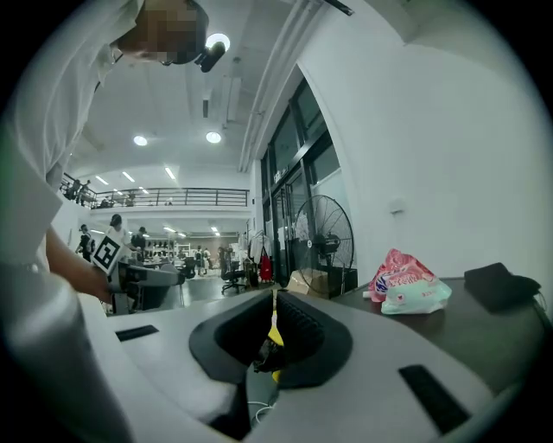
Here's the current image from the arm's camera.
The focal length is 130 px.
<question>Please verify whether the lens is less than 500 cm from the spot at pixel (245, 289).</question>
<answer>yes</answer>
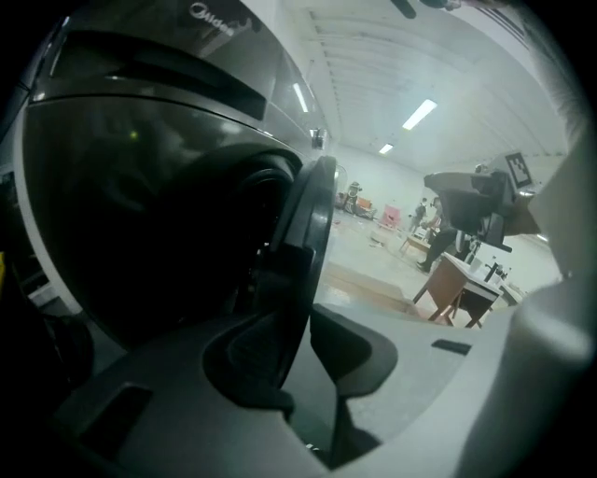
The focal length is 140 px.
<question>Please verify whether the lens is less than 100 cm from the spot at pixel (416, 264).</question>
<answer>no</answer>
